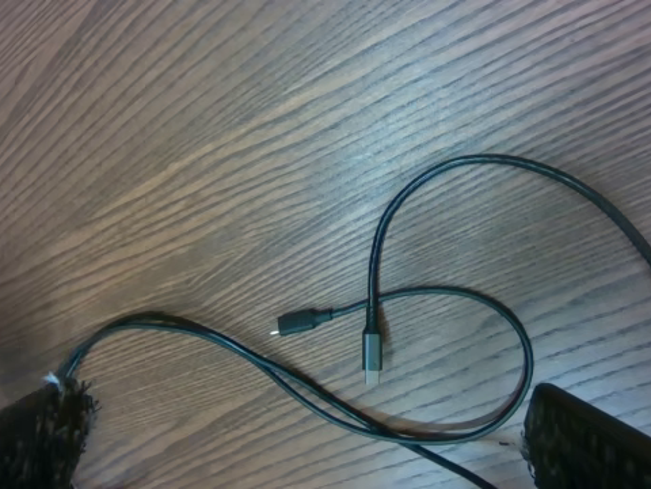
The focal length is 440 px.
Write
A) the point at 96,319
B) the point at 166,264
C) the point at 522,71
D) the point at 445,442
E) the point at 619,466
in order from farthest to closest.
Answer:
the point at 96,319 > the point at 166,264 > the point at 445,442 > the point at 522,71 > the point at 619,466

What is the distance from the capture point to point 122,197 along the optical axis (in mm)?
306

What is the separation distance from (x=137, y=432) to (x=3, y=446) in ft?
1.027

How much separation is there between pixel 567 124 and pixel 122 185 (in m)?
0.276

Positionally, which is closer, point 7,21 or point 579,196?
point 579,196

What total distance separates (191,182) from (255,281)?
0.254 ft

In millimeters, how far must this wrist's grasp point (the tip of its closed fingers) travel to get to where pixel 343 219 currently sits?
173

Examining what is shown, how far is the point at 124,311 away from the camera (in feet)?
1.064

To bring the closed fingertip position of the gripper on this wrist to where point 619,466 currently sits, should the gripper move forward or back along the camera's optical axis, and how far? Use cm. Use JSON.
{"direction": "back", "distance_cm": 2.6}

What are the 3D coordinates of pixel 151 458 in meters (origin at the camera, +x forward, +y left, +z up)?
(0.343, 0.138, -0.169)

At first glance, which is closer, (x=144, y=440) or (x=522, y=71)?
(x=522, y=71)

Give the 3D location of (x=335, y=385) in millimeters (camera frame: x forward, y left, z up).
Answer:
(282, -6, -90)

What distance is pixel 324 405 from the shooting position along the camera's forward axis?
0.288 meters

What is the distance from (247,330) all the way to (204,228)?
0.242ft

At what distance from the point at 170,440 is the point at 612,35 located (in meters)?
0.376

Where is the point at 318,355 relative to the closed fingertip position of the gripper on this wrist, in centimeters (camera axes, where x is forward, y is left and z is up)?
(18.7, 0.2, -3.6)

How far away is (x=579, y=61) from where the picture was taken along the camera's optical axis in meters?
0.211

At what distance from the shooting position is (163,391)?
327mm

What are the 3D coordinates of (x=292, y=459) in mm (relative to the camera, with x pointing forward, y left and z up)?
(303, 23, -148)

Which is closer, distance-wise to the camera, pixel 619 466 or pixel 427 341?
pixel 619 466

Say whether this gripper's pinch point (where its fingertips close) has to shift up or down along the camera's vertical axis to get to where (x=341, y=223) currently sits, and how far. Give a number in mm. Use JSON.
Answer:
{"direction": "up", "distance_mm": 47}

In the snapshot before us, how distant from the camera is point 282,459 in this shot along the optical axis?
1.001ft

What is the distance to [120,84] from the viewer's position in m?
0.290

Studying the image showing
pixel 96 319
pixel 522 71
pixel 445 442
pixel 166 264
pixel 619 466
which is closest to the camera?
pixel 619 466

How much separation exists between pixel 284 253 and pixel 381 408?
114mm

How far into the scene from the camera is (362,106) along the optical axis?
0.245 metres

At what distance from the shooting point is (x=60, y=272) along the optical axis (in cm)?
33.7
